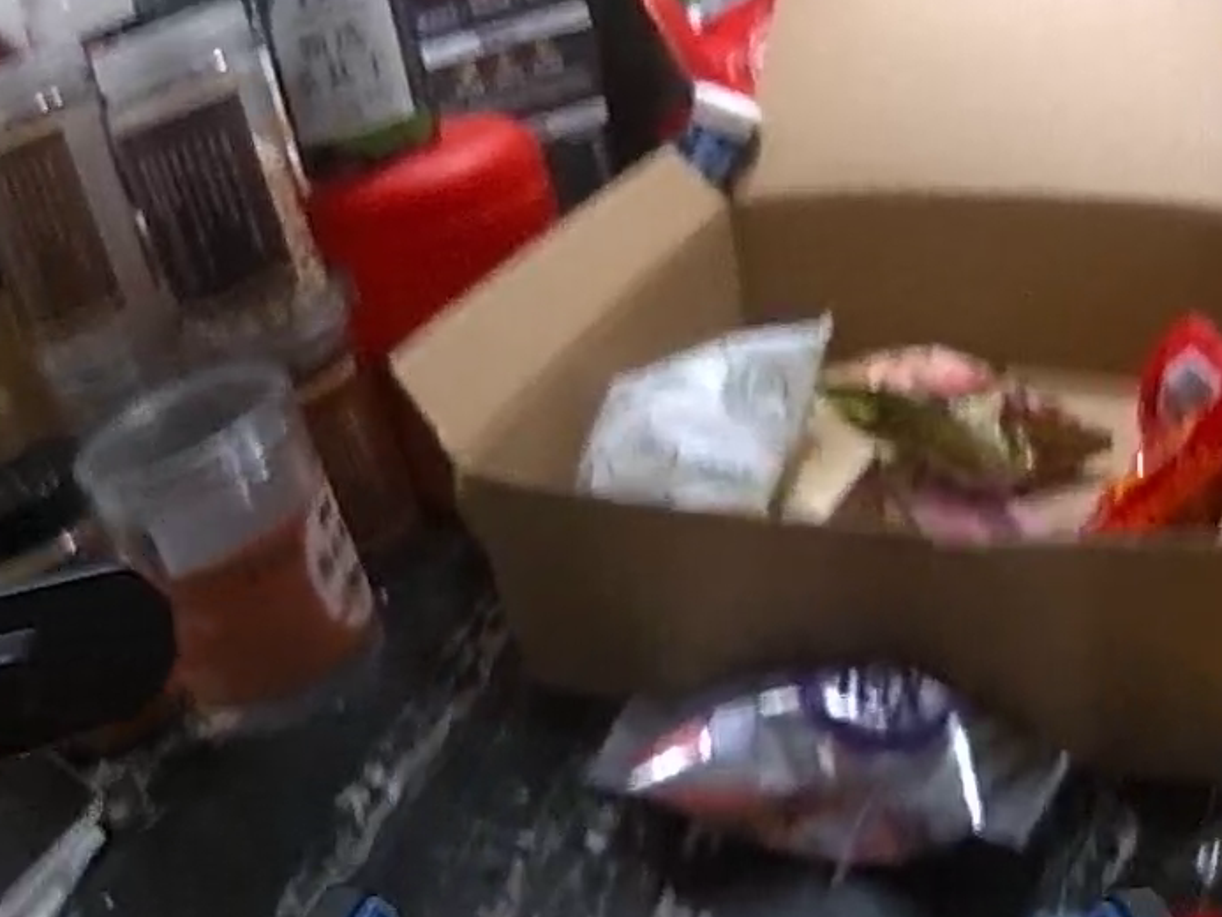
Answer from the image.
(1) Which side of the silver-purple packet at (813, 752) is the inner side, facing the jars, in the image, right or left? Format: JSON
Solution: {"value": "left"}
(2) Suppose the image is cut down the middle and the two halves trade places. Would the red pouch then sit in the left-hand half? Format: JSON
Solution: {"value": "yes"}
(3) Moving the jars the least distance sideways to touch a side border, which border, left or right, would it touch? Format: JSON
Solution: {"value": "left"}
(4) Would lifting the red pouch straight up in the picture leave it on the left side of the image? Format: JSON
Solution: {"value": "no"}
